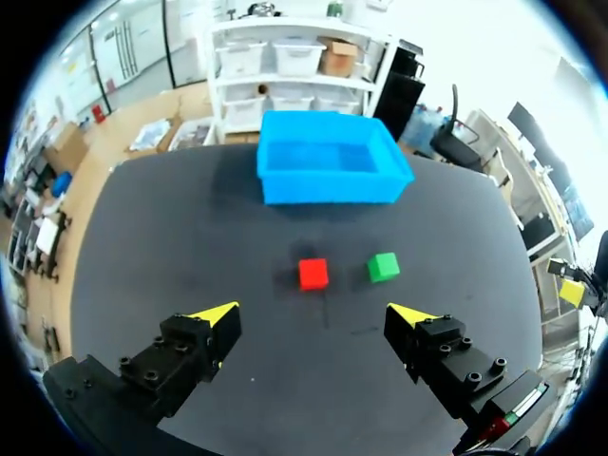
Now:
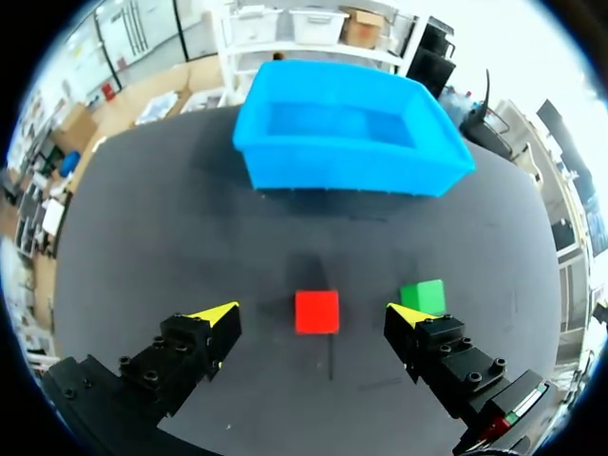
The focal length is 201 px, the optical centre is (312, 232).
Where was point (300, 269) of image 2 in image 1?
[300, 252]
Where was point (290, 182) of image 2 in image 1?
[289, 199]
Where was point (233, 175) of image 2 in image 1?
[249, 195]
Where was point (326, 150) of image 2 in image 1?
[312, 178]
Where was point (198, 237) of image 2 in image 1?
[228, 236]
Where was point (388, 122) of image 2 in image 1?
[355, 152]
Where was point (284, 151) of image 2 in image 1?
[288, 179]
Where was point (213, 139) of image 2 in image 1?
[229, 169]
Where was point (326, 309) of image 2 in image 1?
[319, 269]
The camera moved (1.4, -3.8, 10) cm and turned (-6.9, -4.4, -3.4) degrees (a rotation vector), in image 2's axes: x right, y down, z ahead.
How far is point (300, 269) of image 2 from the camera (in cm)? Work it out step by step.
Same point in image 1: (300, 252)
Lens distortion: small
Corrected for the turn = (300, 252) rotated by (6.9, 4.4, 3.4) degrees = (315, 227)
Parallax in y = 227 - 269 = -42 px
Pixels from centre = 227 - 232 = -5 px
Depth = (focal length * move down - pixels from centre * move ahead) / parallax = (201 * (-3.8) - (-5) * 10) / (-42) = (-763.8 - (-50)) / (-42) = -713.8 / (-42) = 17.0 cm
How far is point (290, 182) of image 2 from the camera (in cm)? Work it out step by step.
Same point in image 1: (289, 199)
Lens distortion: small
Corrected for the turn = (289, 199) rotated by (6.9, 4.4, 3.4) degrees = (307, 173)
Parallax in x = 307 - 290 = 17 px
Pixels from centre = 307 - 312 = -5 px
Depth = (focal length * move right - pixels from centre * move ahead) / parallax = (201 * 1.4 - (-5) * 10) / 17 = (281.4 - (-50)) / 17 = 331.4 / 17 = 19.5 cm
